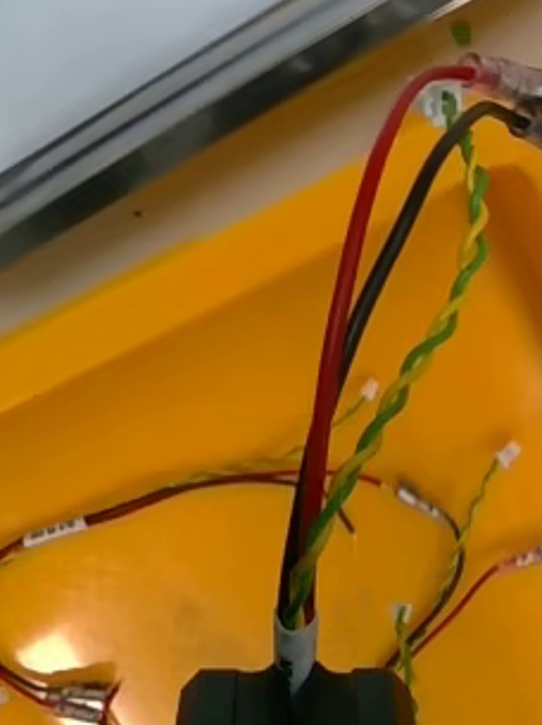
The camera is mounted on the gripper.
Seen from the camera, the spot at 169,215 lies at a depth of 29 cm.
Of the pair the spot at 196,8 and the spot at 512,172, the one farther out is the spot at 196,8.
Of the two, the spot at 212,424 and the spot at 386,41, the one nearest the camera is the spot at 386,41.
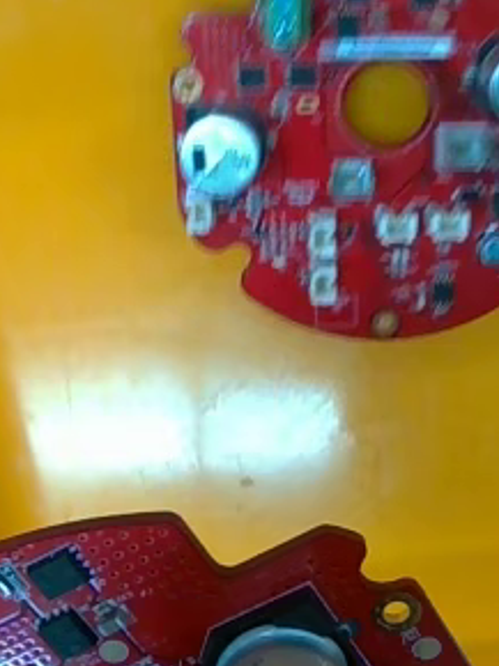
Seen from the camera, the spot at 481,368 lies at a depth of 23 cm.
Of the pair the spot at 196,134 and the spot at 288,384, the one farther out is the spot at 288,384.
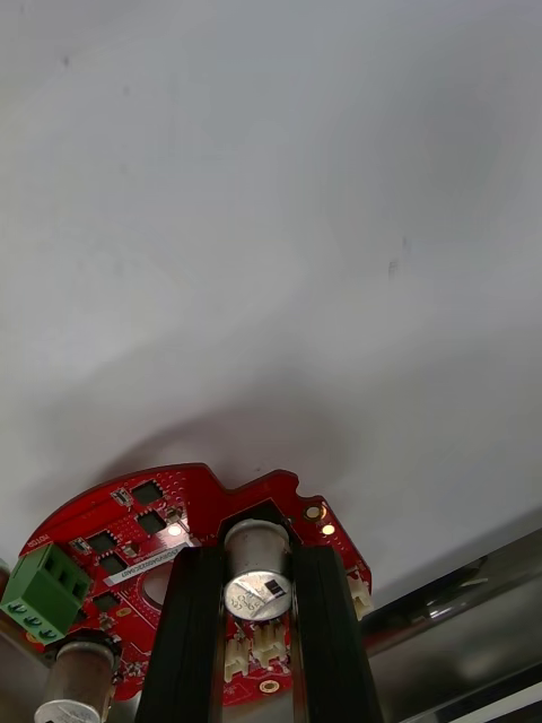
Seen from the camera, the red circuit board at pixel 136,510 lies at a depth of 11 cm.
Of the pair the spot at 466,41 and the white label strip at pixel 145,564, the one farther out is the white label strip at pixel 145,564.
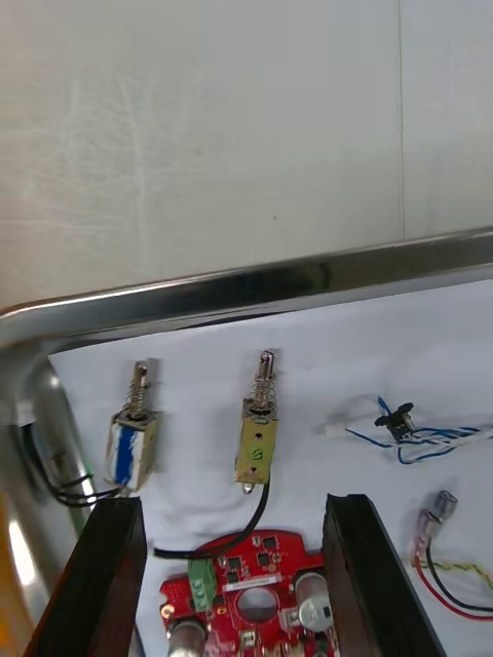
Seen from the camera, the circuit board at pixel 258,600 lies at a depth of 19 cm.
